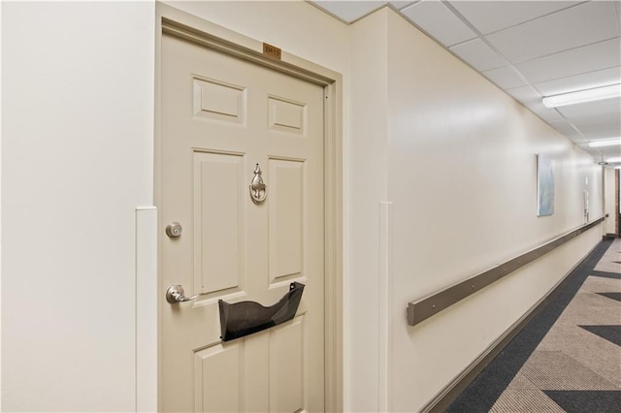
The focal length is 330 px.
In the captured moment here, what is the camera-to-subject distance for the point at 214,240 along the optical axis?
154cm

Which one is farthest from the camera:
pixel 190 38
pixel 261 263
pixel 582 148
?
pixel 582 148

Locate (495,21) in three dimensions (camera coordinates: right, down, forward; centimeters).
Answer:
(115, -115, 206)

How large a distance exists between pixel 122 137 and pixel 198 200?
0.41m

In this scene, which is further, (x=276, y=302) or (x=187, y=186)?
(x=276, y=302)

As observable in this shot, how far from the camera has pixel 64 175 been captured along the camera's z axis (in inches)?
41.7

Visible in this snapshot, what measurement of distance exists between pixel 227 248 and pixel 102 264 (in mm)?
549

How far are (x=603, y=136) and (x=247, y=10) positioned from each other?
270 inches

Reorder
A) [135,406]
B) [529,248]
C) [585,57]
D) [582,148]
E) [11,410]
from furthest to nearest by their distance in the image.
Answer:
1. [582,148]
2. [529,248]
3. [585,57]
4. [135,406]
5. [11,410]

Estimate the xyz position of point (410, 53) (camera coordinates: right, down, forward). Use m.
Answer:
(0.63, -0.95, 2.07)

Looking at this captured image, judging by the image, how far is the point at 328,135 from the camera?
200cm

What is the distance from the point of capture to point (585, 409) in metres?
2.35

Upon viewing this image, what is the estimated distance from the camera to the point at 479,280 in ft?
8.80

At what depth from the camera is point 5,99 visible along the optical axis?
0.96 metres

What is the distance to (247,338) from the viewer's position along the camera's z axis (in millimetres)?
1665

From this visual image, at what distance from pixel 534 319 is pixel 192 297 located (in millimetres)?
4260

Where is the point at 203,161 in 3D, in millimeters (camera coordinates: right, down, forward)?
(-481, -202, 1488)

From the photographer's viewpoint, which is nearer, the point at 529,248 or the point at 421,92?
the point at 421,92

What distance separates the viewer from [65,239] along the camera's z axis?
106 centimetres

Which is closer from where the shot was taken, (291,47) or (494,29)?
(291,47)

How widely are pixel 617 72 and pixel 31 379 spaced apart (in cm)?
432

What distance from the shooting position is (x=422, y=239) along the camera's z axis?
2.20 metres

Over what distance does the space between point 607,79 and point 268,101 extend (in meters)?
3.28
